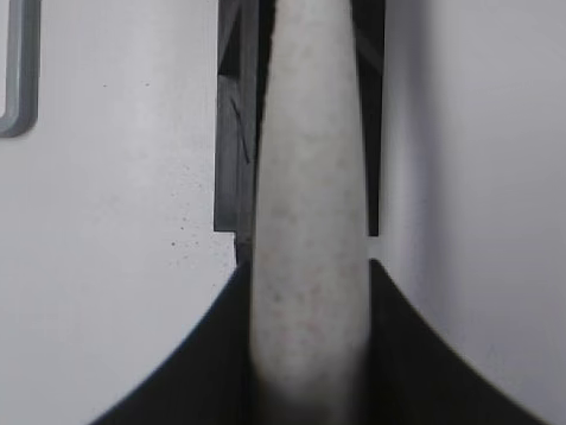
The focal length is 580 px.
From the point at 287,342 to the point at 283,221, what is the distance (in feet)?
0.058

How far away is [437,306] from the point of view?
27.8 centimetres

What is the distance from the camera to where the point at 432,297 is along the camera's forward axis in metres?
0.278

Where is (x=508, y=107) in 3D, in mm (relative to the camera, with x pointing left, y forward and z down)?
(-106, 267, -49)

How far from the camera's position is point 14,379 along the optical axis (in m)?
0.298

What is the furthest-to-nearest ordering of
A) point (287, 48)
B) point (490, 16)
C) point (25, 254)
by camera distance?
point (25, 254), point (490, 16), point (287, 48)

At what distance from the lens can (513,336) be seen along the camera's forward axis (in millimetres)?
276

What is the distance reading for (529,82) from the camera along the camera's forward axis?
0.265m

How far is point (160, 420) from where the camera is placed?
70 mm

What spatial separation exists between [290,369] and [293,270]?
0.014 metres

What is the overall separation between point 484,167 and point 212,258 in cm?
13.7

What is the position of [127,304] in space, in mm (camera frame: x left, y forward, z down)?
(75, 290, 44)

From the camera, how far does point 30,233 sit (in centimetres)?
29.1

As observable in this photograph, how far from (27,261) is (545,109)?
0.843ft

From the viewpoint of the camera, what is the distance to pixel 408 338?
0.287ft

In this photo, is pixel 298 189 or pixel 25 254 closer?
pixel 298 189

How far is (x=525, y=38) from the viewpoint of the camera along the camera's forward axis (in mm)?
264

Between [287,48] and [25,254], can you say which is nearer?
[287,48]

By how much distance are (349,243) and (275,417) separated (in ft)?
0.089

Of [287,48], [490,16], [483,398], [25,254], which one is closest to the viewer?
[483,398]

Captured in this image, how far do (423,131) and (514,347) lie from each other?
4.40 inches

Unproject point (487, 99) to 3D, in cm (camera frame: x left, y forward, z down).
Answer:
(-9.6, 26.8, -5.3)

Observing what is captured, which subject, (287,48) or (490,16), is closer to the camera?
(287,48)
